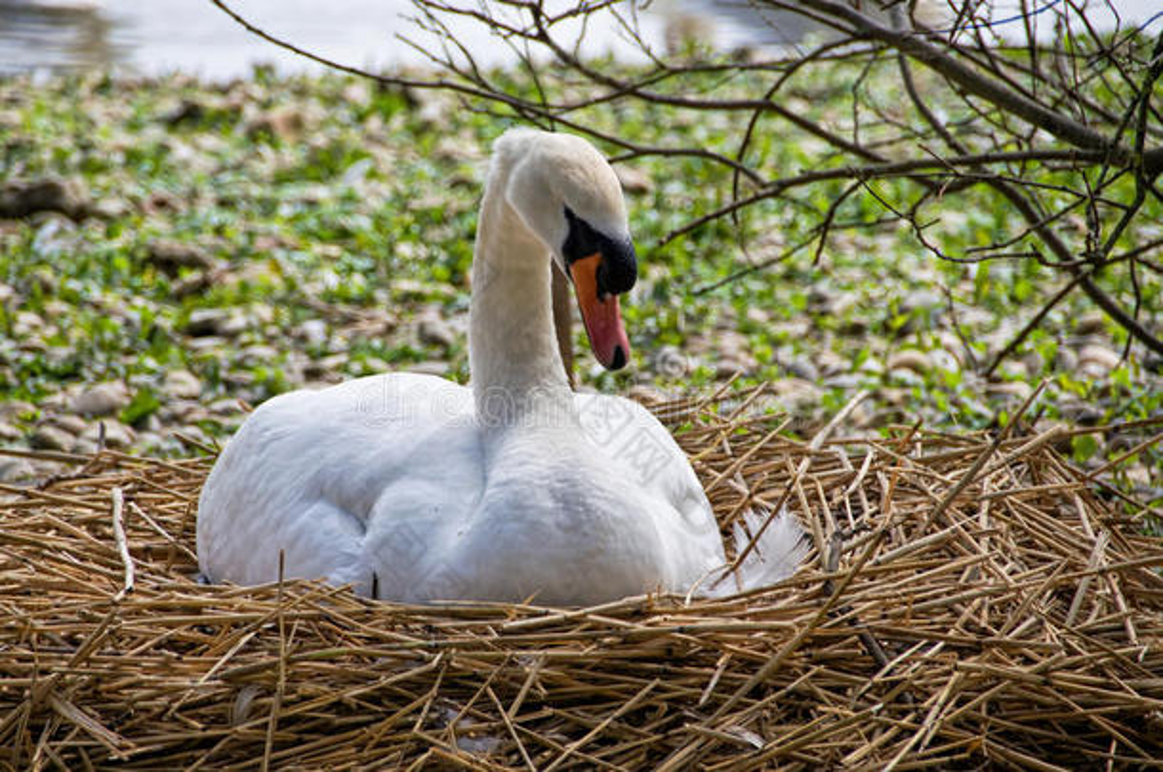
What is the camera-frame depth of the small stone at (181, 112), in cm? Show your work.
Opposite edges: (162, 119), (205, 109)
True span across the line of sight ≈ 36.3 cm
Span in the image = √((205 - 162)² + (119 - 109)²) = 44 px
Focal length ≈ 2550 px
Depth = focal length × true span / span in the image = 2550 × 36.3 / 44 = 2103.8 cm
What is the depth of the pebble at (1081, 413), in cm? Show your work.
Opposite edges: (1058, 408), (1104, 417)
True span across the line of sight ≈ 19.4 cm
Span in the image = √((1104 - 1058)² + (417 - 408)²) = 47 px
Depth = focal length × true span / span in the image = 2550 × 19.4 / 47 = 1052.6 cm
